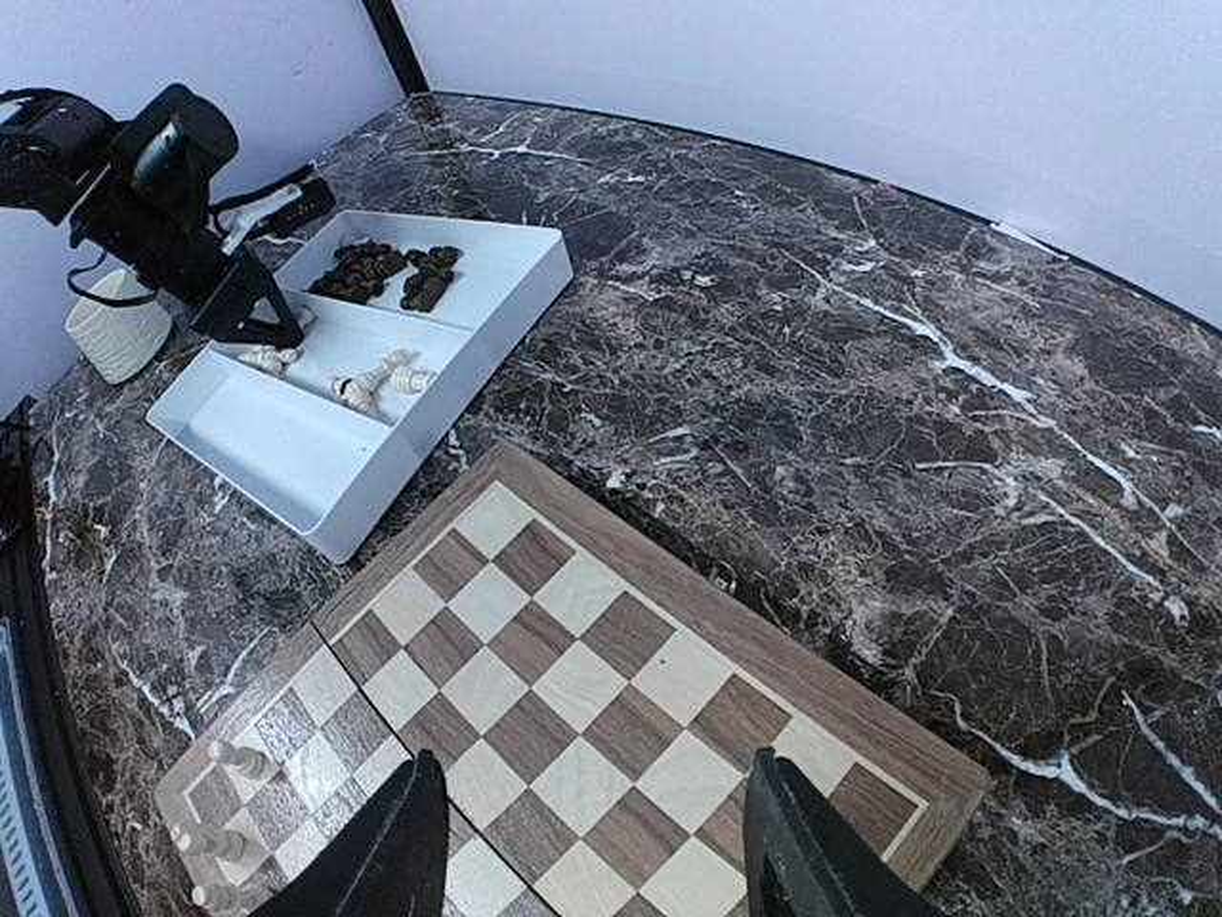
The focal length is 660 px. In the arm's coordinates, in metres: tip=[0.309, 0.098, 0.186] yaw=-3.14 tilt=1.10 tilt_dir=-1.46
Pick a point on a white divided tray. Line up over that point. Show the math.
White divided tray: at (325, 467)
Going straight down, the gripper lands at: (685, 842)
Offset right in the picture ≈ -0.222 m
Offset up in the picture ≈ 0.225 m
Picture right, in the arm's axes = (cos(yaw), sin(yaw)) = (cos(-3.14), sin(-3.14)) = (-1.000, -0.002)
Picture up, in the arm's axes = (-sin(yaw), cos(yaw)) = (0.002, -1.000)
Move = offset right × picture right + offset up × picture up = -0.222 × (-1.000, -0.002) + 0.225 × (0.002, -1.000) = (0.222, -0.225) m
Goal = tip + move = (0.309, 0.098) + (0.222, -0.225) = (0.531, -0.127) m
Distance to move = √(0.222² + (-0.225)²) = 0.316 m
Lined up already (within 0.02 m)? 0.316 ≥ 0.02, so no
